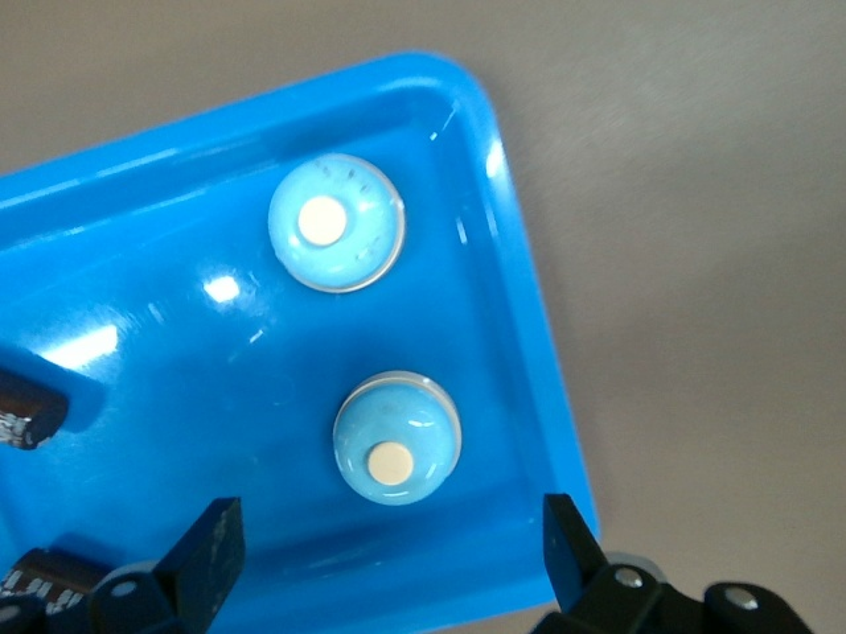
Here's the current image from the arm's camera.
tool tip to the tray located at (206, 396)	14.9 cm
